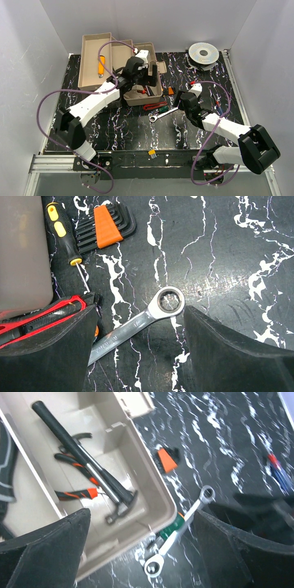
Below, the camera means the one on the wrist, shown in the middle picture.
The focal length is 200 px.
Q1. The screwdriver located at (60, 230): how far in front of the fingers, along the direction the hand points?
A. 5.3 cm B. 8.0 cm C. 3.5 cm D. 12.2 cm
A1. D

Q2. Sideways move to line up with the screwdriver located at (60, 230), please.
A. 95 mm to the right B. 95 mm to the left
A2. B

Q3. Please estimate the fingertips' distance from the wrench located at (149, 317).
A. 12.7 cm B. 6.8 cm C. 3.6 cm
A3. B

